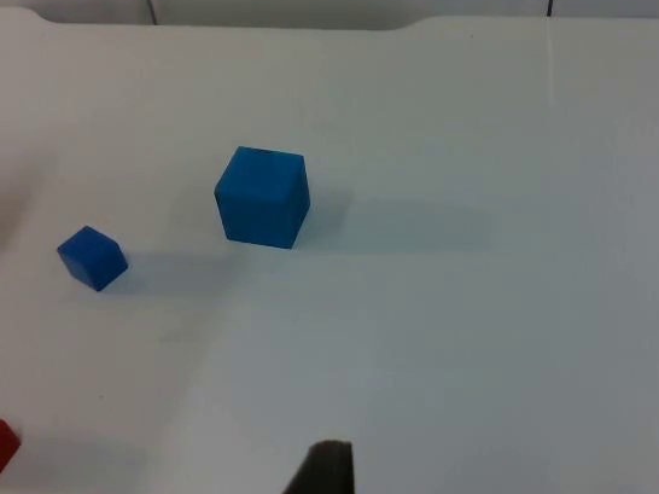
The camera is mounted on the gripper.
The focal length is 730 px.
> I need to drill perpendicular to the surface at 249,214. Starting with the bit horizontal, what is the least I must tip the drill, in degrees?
3
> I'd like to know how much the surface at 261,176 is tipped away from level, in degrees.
1
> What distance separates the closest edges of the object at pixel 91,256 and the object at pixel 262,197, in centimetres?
6.9
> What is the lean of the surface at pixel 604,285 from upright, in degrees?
90
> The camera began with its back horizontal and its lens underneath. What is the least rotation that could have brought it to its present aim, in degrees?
44
